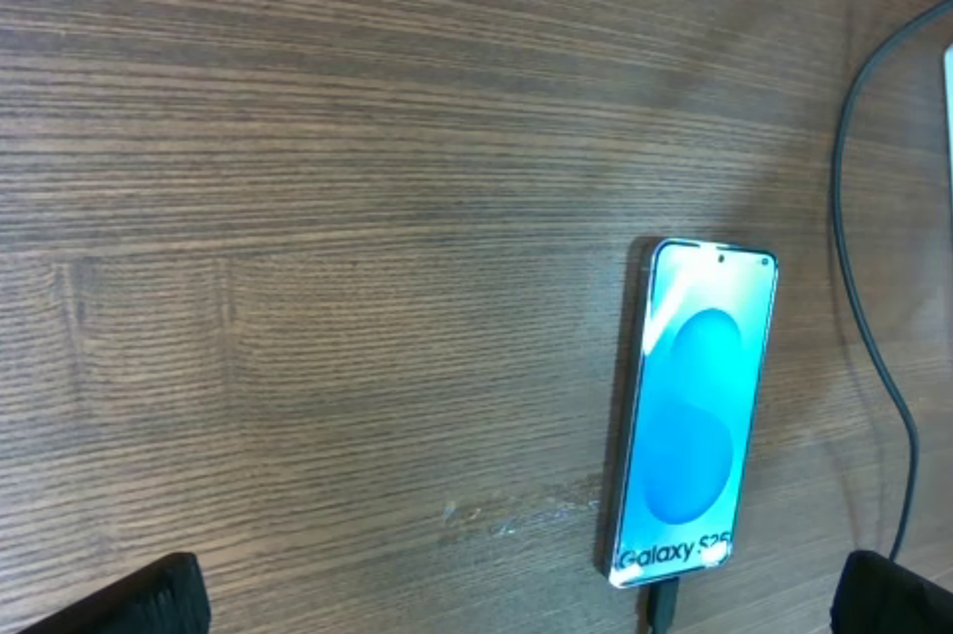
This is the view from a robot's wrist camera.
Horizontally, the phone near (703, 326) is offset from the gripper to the right.
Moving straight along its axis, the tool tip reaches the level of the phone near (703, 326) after 0.173 m.
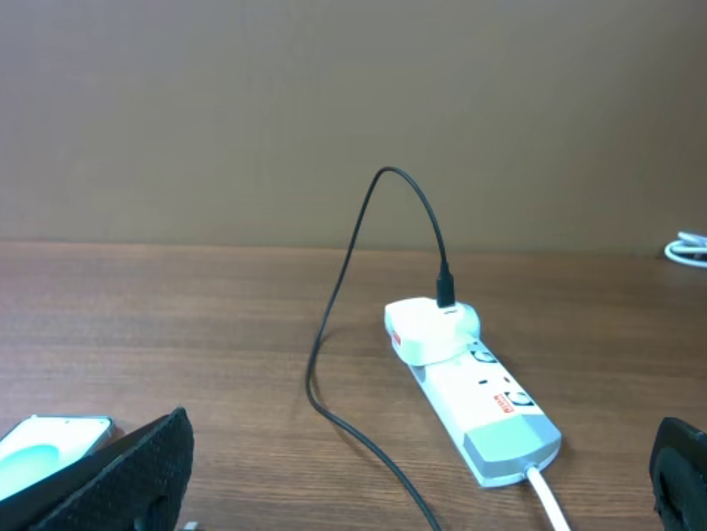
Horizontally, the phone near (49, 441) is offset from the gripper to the left.
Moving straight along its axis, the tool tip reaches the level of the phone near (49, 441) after 0.165 m.
